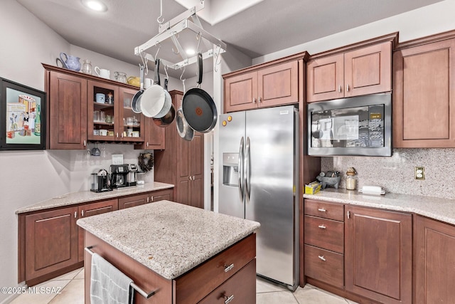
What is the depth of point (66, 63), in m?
2.602
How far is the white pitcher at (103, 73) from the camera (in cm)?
292.8
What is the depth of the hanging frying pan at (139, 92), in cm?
166.9
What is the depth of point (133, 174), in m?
3.318
